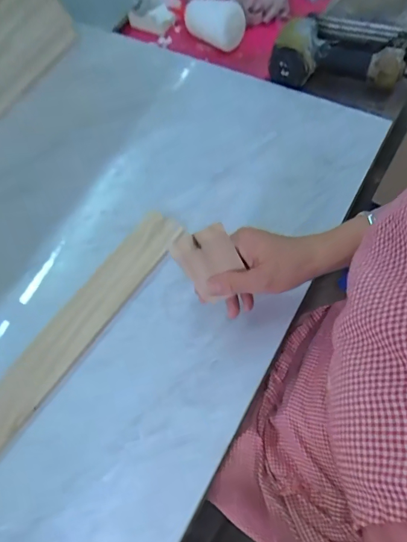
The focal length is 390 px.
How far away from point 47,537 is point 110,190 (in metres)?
0.447

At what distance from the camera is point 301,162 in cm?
57.9

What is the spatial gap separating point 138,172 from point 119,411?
347 millimetres

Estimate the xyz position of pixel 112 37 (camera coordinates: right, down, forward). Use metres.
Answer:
(-0.149, -0.387, 0.764)

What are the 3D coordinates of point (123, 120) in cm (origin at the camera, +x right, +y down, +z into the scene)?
(-11.9, -22.3, 66.6)

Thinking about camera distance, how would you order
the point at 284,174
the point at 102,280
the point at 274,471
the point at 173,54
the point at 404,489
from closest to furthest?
1. the point at 404,489
2. the point at 274,471
3. the point at 102,280
4. the point at 284,174
5. the point at 173,54

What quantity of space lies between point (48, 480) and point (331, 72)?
0.685 m

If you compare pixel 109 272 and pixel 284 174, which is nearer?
pixel 109 272

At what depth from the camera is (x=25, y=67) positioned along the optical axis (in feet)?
2.338

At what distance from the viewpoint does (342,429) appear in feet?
0.705

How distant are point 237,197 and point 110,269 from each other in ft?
0.651

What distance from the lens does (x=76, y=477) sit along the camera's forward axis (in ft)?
1.300

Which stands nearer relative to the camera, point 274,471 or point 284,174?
point 274,471

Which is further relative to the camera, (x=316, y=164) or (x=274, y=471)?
(x=316, y=164)

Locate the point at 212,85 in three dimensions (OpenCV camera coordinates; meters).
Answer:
(0.018, -0.280, 0.667)

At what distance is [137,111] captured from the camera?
0.675m

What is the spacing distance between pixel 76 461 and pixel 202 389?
0.152m

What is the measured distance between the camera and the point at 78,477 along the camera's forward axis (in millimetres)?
396

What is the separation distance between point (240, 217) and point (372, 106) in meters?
0.293

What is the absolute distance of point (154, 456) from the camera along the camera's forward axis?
0.395 metres

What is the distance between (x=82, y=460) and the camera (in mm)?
404

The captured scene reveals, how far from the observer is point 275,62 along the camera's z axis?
0.640 metres

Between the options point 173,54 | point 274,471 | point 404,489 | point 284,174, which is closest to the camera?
point 404,489
